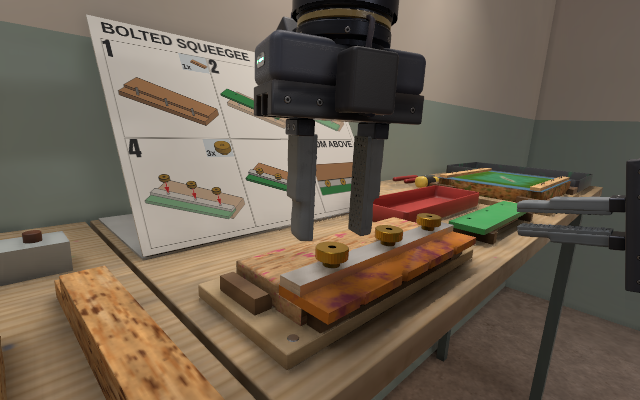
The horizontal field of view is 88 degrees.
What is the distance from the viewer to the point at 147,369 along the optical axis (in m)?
0.160

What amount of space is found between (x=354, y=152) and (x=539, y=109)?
7.329ft

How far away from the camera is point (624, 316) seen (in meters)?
1.840

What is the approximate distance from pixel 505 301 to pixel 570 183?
4.636 feet

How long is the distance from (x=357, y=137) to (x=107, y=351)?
20.2 centimetres

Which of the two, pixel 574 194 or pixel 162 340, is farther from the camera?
pixel 574 194

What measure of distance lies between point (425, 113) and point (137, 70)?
0.903 meters

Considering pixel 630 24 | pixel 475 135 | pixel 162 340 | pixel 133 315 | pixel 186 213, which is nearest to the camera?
pixel 162 340

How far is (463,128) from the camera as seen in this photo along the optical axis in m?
1.330

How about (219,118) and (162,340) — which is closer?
(162,340)

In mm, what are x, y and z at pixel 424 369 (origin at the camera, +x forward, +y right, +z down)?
(1434, 449, 729)

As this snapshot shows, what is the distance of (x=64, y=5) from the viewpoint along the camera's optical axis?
1.385 feet

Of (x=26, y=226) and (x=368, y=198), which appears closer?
(x=368, y=198)

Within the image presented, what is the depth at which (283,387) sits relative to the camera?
0.628 feet

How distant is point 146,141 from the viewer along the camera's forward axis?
1.291 ft

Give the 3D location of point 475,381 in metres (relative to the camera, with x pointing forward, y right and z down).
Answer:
(1.378, 0.643, 0.750)

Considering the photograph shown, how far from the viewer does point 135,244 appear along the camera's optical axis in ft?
1.279

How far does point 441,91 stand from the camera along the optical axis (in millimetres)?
1149

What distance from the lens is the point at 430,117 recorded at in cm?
112.8

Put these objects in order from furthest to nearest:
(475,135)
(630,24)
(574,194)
(630,24)
(475,135)
(574,194)

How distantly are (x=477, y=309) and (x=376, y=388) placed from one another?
6.456 ft

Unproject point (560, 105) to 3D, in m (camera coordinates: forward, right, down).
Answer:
(1.931, 1.393, -0.547)

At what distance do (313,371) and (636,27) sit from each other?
2377 mm
